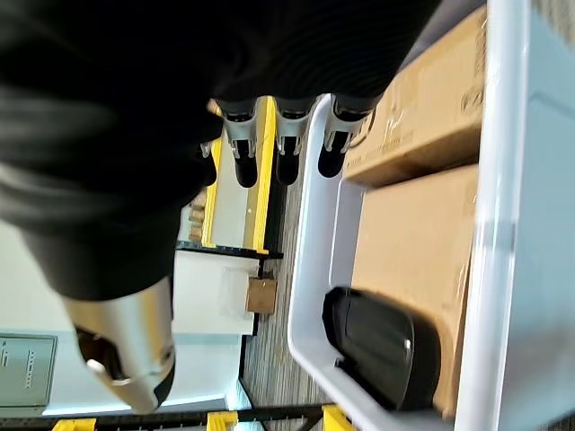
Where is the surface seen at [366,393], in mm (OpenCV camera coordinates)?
(117, 208, 359)

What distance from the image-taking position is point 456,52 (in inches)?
11.21

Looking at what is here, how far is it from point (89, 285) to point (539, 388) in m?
0.357

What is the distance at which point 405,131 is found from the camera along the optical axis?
1.088ft

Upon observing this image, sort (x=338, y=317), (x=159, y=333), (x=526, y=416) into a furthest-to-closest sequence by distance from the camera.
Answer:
(x=338, y=317), (x=526, y=416), (x=159, y=333)

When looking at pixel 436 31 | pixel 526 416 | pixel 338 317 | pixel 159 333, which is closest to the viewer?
pixel 159 333

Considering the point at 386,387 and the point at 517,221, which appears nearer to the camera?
the point at 517,221

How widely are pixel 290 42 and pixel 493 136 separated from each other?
0.687 feet

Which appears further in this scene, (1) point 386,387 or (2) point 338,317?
(2) point 338,317

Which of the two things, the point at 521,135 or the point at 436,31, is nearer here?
the point at 521,135

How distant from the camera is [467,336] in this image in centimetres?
21.4

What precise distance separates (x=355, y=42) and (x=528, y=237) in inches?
9.05

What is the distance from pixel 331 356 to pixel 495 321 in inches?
11.09

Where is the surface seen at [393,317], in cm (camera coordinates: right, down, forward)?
(14.5, 10.7, 34.3)

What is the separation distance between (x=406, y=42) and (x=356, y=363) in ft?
1.372

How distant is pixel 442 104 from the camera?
29.0 cm

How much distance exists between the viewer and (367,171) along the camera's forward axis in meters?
0.398

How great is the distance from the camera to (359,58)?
0.070 meters

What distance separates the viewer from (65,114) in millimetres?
46

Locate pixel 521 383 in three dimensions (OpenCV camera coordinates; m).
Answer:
(0.209, 0.130, 0.236)

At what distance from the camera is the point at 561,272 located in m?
0.235

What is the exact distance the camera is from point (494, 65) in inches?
8.00

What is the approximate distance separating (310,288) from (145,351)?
43.0 centimetres
